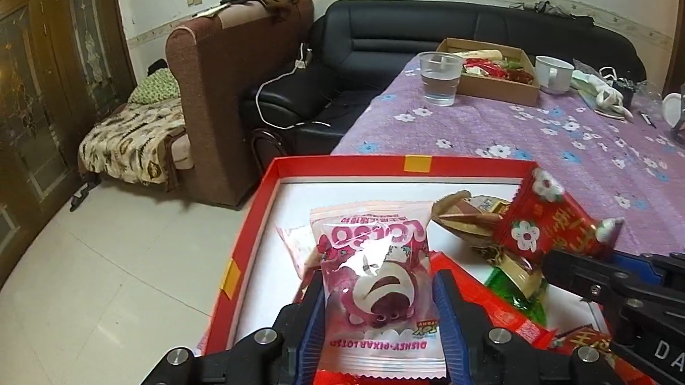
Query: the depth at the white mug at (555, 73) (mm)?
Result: 474 millimeters
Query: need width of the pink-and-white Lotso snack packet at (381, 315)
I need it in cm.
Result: 3.8 centimeters
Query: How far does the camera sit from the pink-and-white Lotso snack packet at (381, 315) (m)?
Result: 0.102 meters
